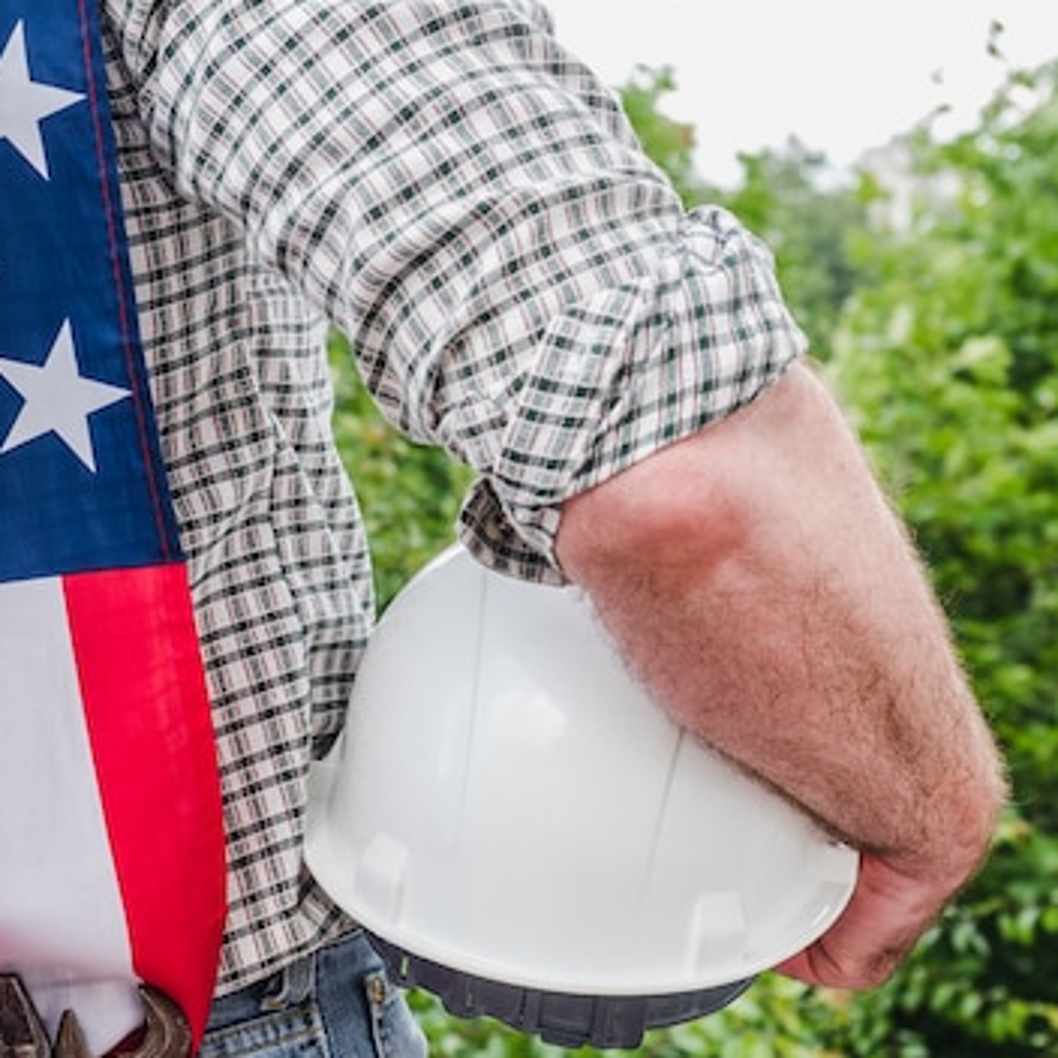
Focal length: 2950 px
depth at the white hard hat - 1.30 m.
pixel column 518, row 788 distance from lens - 1.30 m.
depth to pixel column 599, row 389 - 1.14 m.
real distance pixel column 891, row 710 to the white hard hat at column 554, row 825 - 0.16 m.
pixel column 599, row 389 → pixel column 518, row 788 length - 0.23 m.
